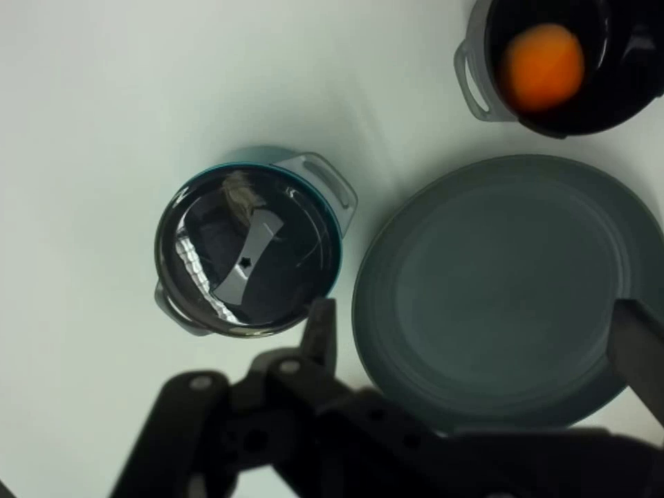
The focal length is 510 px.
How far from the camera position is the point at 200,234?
12.44 inches

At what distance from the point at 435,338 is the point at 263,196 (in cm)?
20.9

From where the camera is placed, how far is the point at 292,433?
0.114 m

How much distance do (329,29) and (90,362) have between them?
0.343 metres

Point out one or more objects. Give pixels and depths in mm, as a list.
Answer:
- lid [288,268]: 323 mm

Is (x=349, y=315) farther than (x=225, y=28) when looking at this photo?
Yes

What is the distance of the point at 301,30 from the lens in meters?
0.356

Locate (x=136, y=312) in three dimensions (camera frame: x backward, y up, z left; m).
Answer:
(-0.441, -0.053, 0.163)

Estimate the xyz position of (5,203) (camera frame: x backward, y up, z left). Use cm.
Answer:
(-41.0, 3.5, 24.8)

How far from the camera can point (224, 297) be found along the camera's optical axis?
1.070 feet

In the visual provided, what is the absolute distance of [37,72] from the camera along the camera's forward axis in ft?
1.226

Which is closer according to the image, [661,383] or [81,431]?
[661,383]

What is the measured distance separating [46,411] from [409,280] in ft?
1.145

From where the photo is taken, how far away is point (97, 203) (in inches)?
16.01

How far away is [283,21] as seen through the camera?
35.4 cm

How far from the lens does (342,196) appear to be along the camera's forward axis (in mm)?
324

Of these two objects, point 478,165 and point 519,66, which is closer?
point 519,66

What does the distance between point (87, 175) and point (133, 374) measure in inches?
7.04
